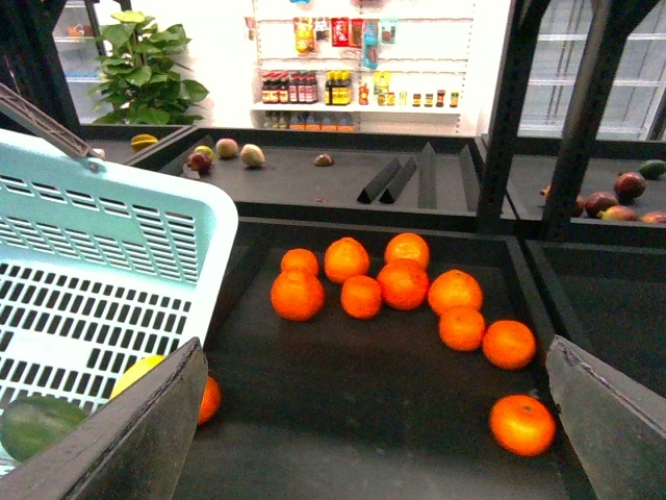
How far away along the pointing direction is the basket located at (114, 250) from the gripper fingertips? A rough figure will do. 31 centimetres
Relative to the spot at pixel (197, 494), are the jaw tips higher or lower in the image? Higher
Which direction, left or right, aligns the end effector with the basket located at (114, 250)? Left
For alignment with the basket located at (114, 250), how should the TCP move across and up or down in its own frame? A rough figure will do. 25 centimetres left and 15 centimetres down
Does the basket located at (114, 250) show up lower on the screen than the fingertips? No
